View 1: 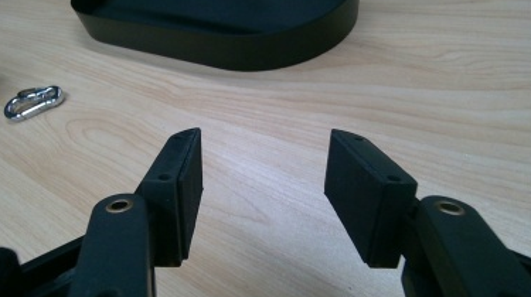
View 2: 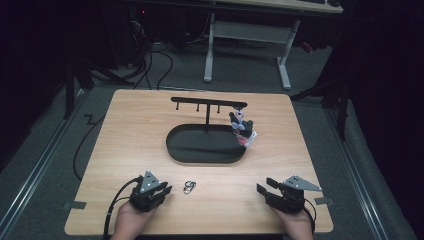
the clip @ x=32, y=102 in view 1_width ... 0.021 m
